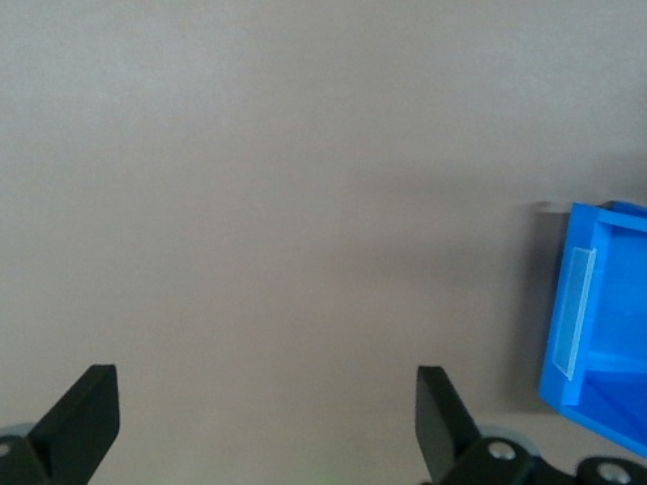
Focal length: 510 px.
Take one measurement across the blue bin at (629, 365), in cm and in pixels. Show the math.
True span ≈ 26.5 cm
Edge pixels: (627, 203), (627, 447)
Span in pixels = 447 - 203 = 244 px
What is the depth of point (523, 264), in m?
0.62
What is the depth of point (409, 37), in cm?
57.6
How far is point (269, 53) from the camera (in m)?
0.58
